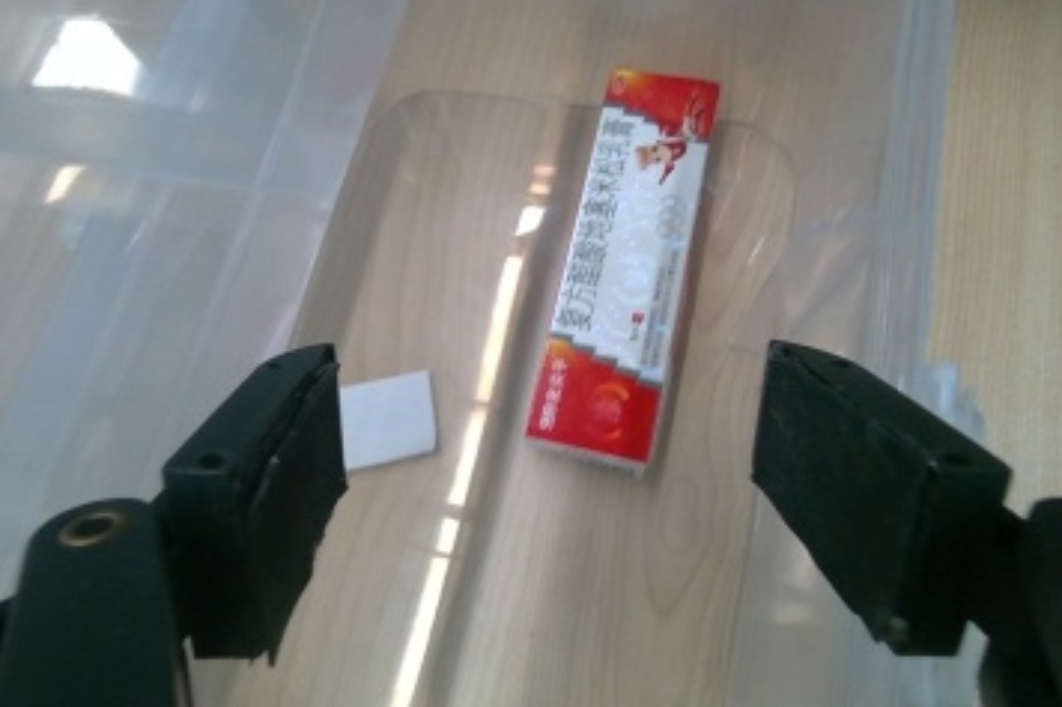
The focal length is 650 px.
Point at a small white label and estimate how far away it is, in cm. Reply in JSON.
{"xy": [386, 422], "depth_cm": 23.8}
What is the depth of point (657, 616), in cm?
20.5
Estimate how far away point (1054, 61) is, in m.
0.241
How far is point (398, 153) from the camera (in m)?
0.275
